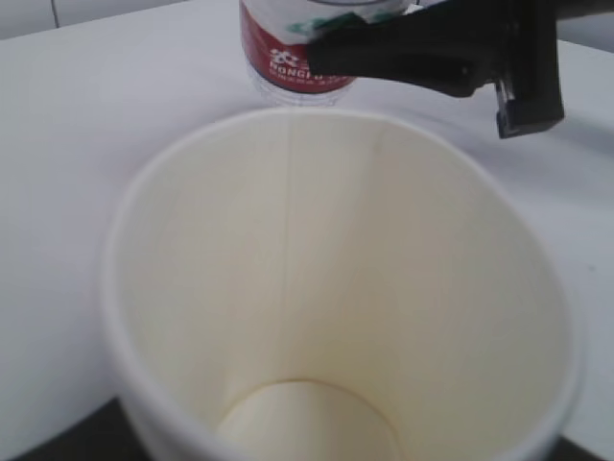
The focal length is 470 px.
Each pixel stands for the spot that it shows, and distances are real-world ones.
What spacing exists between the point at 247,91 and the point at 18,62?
0.514 feet

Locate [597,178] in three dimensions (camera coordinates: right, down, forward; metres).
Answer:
(0.168, -0.021, 0.276)

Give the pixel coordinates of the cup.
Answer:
[336, 289]

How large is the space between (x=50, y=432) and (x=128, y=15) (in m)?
0.398

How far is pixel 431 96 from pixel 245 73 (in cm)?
14.1

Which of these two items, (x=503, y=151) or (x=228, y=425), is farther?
(x=503, y=151)

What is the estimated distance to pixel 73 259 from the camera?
0.589ft

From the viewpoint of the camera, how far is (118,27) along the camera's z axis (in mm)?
406

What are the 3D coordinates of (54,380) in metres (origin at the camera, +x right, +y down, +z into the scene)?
(-0.074, 0.048, 0.139)

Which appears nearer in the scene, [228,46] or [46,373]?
[46,373]

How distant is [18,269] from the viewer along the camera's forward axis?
173 millimetres

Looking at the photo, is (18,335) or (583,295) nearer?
(18,335)

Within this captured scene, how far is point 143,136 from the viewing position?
0.261 m

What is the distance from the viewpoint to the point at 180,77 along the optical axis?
1.095ft

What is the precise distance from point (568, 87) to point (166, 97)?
0.330 m

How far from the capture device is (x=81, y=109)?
0.278 meters

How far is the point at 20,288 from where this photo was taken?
166 millimetres

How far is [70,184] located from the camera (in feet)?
0.716
